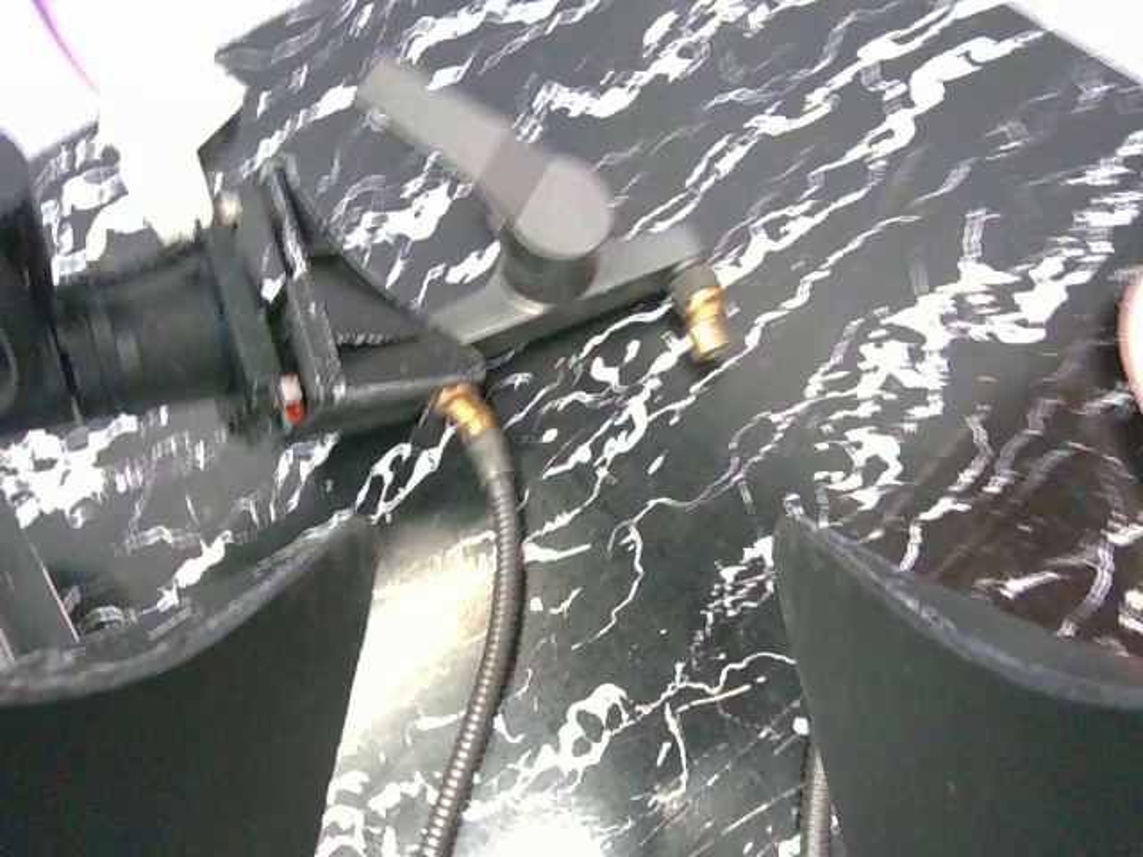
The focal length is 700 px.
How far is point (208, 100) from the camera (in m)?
0.288
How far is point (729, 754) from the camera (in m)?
0.318
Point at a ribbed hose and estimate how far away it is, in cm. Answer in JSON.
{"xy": [490, 454], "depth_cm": 36.4}
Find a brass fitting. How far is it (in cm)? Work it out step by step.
Pixel: (704, 313)
Endpoints: (701, 290), (710, 359)
Span in pixels = √((710 - 701)² + (359 - 290)²) = 70 px
Physical span ≈ 3.7 cm
Distance = focal length × physical span / span in pixels = 700 × 3.7 / 70 = 37.0 cm
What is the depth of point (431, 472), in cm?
37.8
